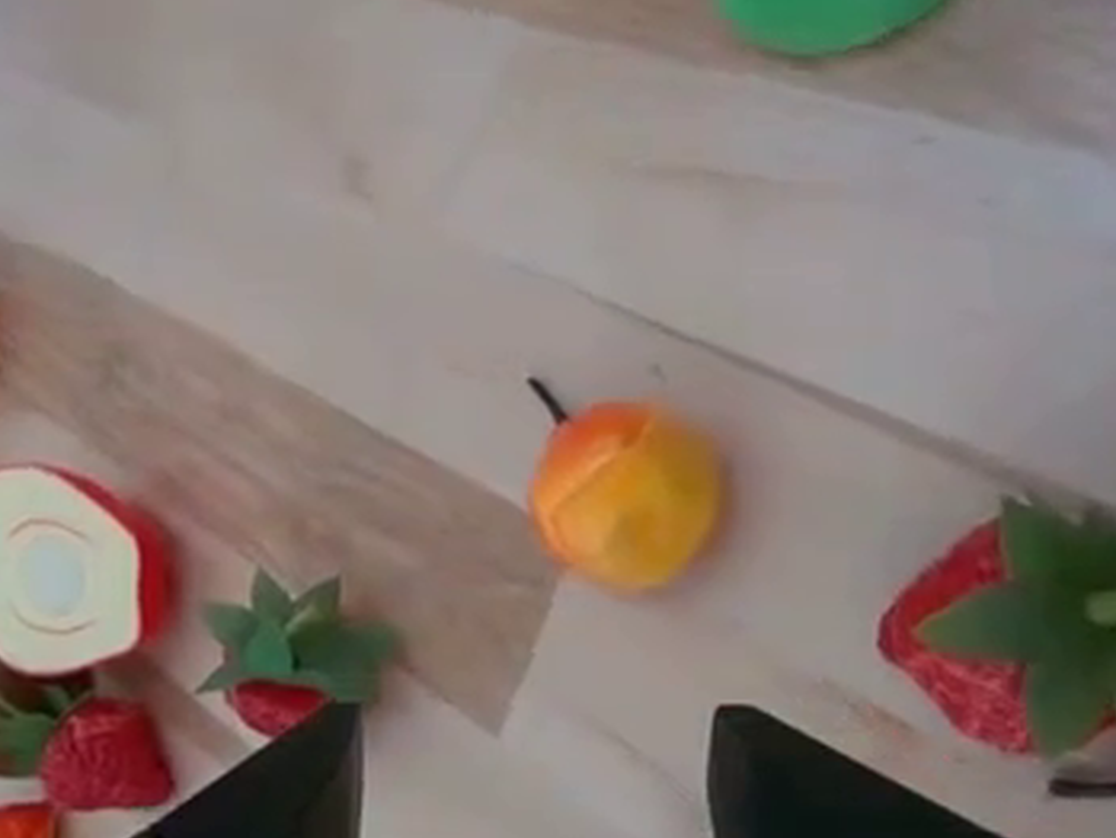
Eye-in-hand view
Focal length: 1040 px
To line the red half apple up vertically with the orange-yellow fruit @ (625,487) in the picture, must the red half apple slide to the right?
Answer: yes
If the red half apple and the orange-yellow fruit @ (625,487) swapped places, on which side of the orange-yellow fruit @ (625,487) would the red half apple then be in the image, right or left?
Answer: right
